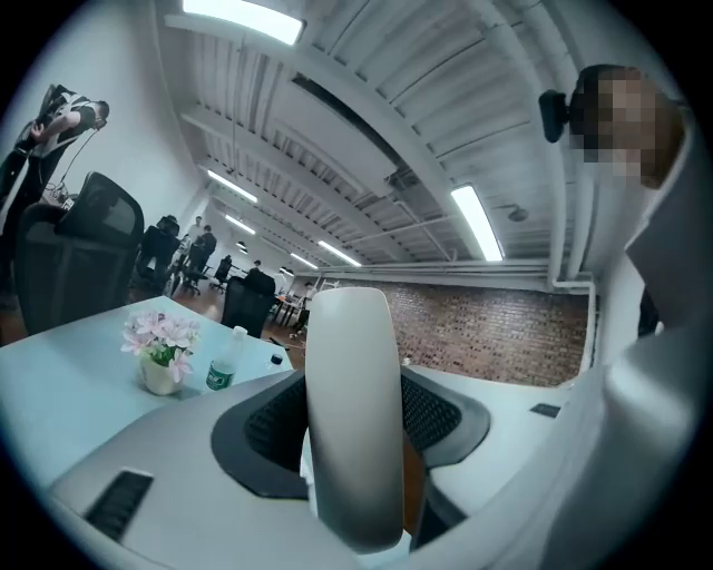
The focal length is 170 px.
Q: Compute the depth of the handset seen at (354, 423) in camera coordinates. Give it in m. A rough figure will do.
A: roughly 0.07 m
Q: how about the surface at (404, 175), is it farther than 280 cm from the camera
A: no
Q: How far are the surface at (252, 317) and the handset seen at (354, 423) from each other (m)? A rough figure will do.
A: roughly 1.57 m
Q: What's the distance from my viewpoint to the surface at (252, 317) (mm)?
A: roughly 1334 mm
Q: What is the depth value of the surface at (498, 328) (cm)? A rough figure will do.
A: roughly 218 cm
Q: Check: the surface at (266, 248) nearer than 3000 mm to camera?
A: no
